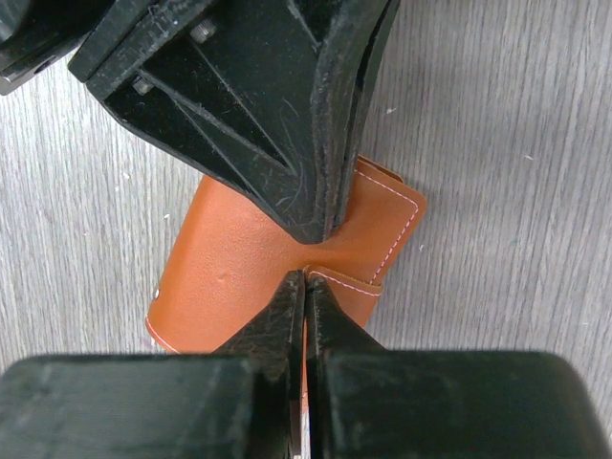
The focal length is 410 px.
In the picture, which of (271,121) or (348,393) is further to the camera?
(271,121)

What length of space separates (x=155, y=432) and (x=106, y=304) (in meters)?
0.183

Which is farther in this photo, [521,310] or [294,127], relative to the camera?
[521,310]

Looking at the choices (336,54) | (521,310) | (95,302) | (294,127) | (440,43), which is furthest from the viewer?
(95,302)

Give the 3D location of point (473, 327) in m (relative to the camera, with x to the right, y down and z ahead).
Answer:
(0.073, 0.043, 0.177)

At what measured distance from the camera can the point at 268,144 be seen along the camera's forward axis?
10.8cm

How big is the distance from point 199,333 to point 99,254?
63 mm

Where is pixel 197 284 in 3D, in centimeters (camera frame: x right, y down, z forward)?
(-4.2, 2.1, 16.2)

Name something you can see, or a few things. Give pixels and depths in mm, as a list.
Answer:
- strap [348, 292]: 153 mm

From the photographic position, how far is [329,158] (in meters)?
0.101

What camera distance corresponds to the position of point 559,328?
17.3cm

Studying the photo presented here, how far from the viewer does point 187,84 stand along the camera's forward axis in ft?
0.309

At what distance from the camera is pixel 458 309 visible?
0.576 ft

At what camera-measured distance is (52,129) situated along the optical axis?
0.573 ft

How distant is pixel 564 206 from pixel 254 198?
4.79 inches

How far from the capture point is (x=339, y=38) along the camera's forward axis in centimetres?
6.6

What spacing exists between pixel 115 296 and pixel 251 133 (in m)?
0.127

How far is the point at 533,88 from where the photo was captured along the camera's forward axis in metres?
0.150
